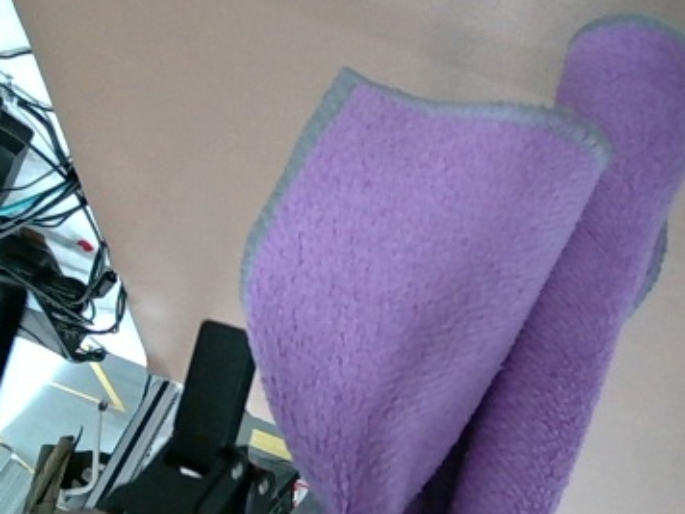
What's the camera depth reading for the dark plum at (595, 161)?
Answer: Not in view
